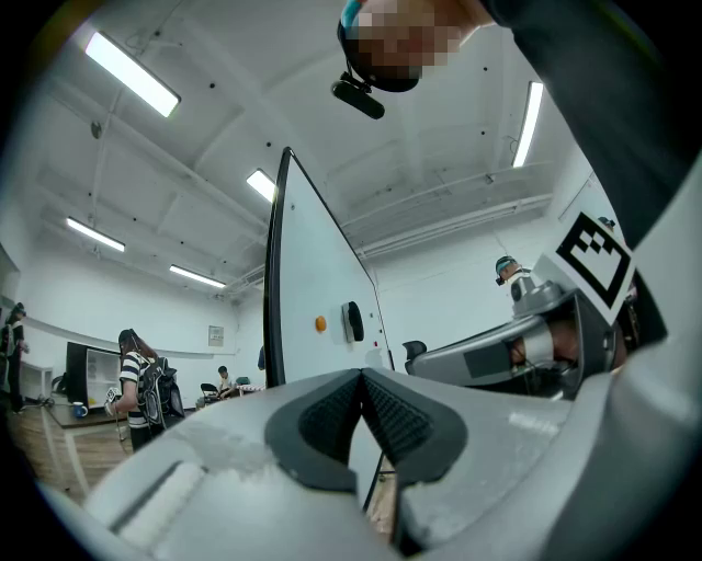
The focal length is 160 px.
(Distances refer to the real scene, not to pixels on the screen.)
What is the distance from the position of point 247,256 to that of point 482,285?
15.944 ft

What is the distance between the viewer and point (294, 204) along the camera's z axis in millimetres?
337

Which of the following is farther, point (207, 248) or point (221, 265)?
point (221, 265)

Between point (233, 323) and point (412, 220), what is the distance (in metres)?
5.898

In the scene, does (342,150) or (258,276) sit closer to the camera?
(342,150)

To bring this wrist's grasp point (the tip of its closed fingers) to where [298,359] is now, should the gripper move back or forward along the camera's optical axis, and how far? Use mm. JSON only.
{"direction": "forward", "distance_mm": 106}

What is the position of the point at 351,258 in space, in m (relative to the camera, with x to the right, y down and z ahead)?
(-0.017, -0.126, 0.829)

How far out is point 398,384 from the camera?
0.081 m

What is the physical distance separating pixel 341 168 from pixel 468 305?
3078mm

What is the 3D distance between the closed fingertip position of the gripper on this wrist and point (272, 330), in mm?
131

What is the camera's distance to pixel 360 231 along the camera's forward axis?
3.360 metres

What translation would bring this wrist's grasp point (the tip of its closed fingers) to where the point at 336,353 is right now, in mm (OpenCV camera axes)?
(-49, 101, 233)

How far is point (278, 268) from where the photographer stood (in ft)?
0.752

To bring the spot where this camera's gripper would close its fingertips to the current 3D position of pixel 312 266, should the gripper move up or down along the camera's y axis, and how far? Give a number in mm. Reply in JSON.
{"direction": "up", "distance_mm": 88}

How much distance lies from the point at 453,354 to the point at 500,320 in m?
3.139

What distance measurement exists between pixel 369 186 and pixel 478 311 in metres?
2.883

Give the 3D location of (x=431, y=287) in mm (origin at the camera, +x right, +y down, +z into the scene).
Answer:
(1363, 86, 2783)

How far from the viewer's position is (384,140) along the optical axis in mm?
1996

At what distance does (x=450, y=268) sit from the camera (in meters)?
2.735

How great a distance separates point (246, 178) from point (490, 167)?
14.642 ft

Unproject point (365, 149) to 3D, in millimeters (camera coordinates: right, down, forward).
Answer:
(165, -2029, 2105)

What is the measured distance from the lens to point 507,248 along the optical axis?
2367 millimetres

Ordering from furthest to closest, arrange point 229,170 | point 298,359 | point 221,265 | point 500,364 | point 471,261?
1. point 221,265
2. point 471,261
3. point 229,170
4. point 298,359
5. point 500,364

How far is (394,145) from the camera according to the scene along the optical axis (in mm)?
2072

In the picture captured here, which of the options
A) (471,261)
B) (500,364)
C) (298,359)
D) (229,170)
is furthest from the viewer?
(471,261)

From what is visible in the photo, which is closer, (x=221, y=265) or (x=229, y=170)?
(x=229, y=170)

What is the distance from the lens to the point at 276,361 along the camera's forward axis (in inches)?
6.81
